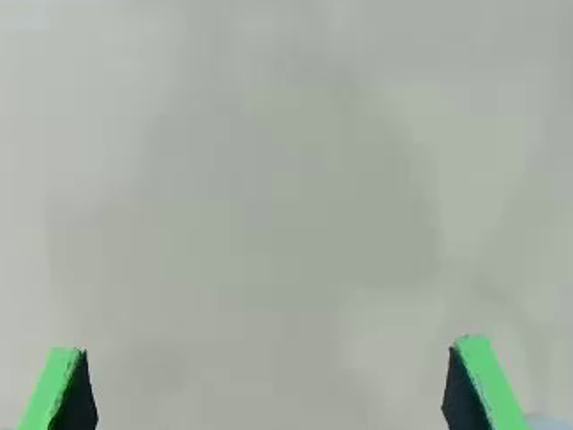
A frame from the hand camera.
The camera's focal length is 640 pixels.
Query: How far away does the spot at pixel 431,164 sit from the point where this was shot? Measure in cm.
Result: 25.4 centimetres
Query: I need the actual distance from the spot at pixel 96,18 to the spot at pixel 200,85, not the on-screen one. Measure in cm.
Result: 6.0 centimetres
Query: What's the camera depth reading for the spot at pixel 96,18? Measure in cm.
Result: 27.1 centimetres
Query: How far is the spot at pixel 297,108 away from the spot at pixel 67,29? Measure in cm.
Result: 11.2 centimetres
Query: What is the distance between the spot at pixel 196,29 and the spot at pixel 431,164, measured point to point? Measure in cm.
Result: 11.5 centimetres
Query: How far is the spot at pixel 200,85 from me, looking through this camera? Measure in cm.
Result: 26.4 centimetres
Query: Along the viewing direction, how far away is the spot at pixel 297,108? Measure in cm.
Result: 26.0 centimetres
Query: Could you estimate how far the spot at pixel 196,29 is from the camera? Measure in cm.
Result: 26.6 centimetres
